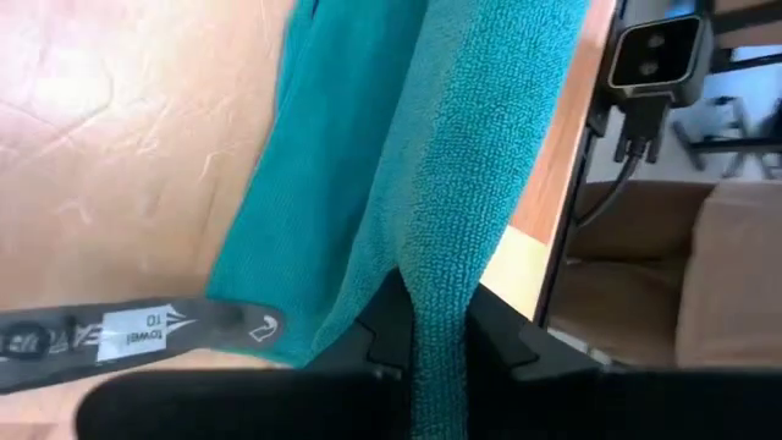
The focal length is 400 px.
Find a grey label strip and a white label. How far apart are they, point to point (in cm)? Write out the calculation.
Grey label strip: at (71, 342), depth ≈ 11.1 cm
White label: at (135, 328), depth ≈ 12.0 cm
Offset across the image ≈ 1.2 cm
Depth offset = 12.0 - 11.1 = 0.9 cm
Straight-line distance = sqrt(offset across the image^2 + depth offset^2) = sqrt(1.2^2 + 0.9^2) = 1.5 cm
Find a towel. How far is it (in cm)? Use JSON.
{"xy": [424, 176], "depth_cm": 9.4}
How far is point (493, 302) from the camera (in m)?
0.08
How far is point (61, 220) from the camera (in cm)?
10.6
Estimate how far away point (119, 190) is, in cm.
11.4
